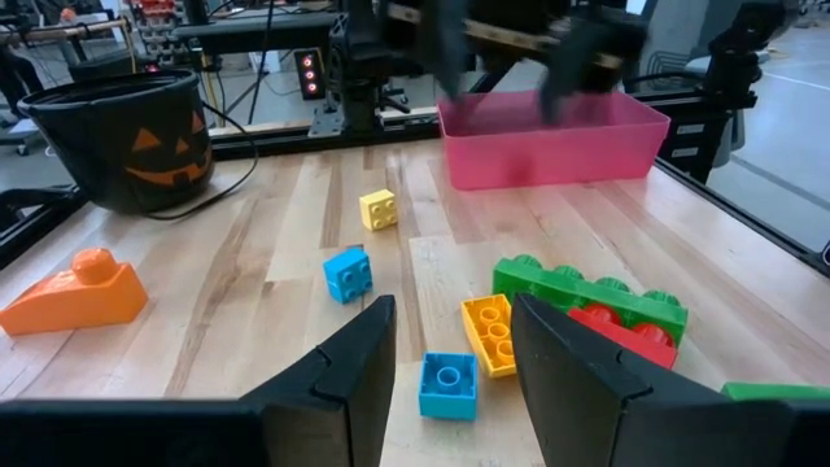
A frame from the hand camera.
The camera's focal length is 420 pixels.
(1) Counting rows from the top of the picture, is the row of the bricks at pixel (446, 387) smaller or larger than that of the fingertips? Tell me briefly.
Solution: The row number is larger for the bricks at pixel (446, 387).
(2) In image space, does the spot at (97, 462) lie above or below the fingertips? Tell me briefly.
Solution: The spot at (97, 462) appears below the fingertips in the camera image.
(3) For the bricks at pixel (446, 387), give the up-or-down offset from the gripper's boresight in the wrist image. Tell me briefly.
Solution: Just 0.101 m down.
